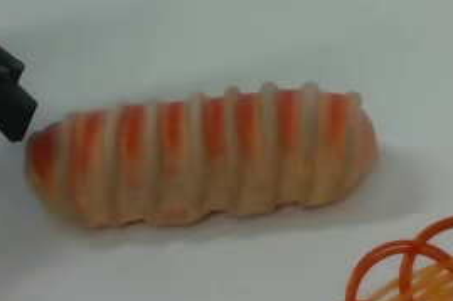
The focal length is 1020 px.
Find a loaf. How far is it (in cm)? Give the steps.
Pixel: (238, 153)
Edges: (31, 181), (375, 134)
Size in pixels = sqrt((375 - 31)^2 + (181 - 134)^2) = 347 px
Physical size: about 14.9 cm
Depth = focal length * physical size / size in pixels = 1020 * 14.9 / 347 = 43.8 cm
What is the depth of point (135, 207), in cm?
43.2
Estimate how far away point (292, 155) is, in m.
0.418
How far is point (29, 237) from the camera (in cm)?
45.0
